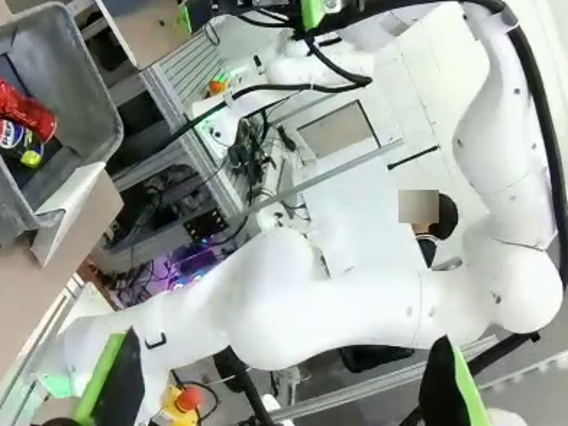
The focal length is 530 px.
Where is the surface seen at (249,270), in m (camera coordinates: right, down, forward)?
(-0.038, 0.064, 0.588)

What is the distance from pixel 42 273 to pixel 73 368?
16.9cm

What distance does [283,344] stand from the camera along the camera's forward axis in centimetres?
56.3

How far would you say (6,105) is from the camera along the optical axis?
20.95 inches

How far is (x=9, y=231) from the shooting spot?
471 millimetres

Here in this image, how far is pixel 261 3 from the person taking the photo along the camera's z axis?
0.36 meters

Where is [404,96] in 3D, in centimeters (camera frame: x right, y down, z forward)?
(79.3, -75.8, 331.3)

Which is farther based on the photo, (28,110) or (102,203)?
(102,203)

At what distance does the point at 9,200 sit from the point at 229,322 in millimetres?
276

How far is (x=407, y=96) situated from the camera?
3313mm

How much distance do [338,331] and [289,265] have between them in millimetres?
92

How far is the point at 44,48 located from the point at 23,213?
0.928ft

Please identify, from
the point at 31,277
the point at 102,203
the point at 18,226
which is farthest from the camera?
the point at 102,203

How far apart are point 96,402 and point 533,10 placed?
385.6cm

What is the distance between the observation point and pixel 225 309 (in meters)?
0.59

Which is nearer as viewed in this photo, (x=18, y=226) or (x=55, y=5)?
(x=18, y=226)

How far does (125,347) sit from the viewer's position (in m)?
0.13

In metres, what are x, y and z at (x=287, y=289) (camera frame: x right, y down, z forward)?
(0.004, 0.083, 0.572)

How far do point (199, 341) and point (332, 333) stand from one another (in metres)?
0.16

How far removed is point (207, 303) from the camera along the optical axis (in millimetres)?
609

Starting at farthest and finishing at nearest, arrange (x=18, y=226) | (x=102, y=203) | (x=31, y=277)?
(x=102, y=203) → (x=31, y=277) → (x=18, y=226)

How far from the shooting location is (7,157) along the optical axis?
0.53 metres
